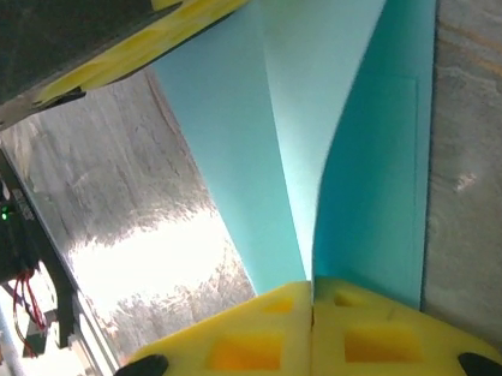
- Right or left: which way to slide the gripper toward the paper at (262, 89)? Use a full sentence.
- In the photo, the paper at (262, 89) is found to the left of the gripper.
- Along the approach axis, how far is the paper at (262, 89) ahead of the jaws? Use centimeters. Use a full sentence.
- Ignoring sideways offset, the paper at (262, 89) is ahead of the fingertips along the gripper's axis by 3.9cm.
- As seen by the hand camera, should the hand move up or down to line up on the paper at (262, 89)? Use a full sentence.
- Seen from the hand camera, aiming at the paper at (262, 89) calls for a shift up.
